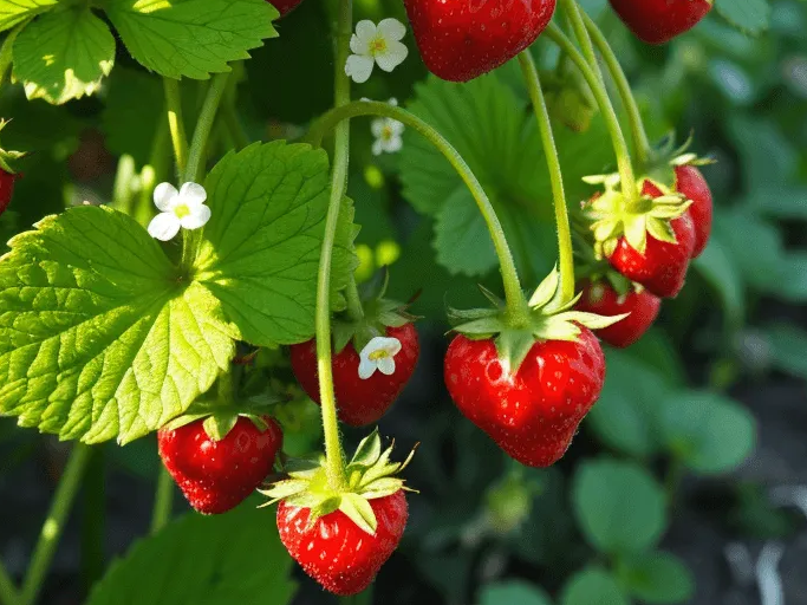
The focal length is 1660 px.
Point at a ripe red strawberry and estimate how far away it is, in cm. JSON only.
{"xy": [526, 392], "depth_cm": 33.7}
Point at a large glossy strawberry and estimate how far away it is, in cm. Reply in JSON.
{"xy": [343, 518], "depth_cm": 32.4}
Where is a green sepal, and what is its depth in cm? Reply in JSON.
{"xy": [527, 323], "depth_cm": 34.3}
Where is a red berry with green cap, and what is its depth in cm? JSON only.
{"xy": [219, 457], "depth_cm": 33.3}
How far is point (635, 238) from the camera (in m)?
0.355
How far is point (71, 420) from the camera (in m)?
0.315
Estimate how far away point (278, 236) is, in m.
0.328
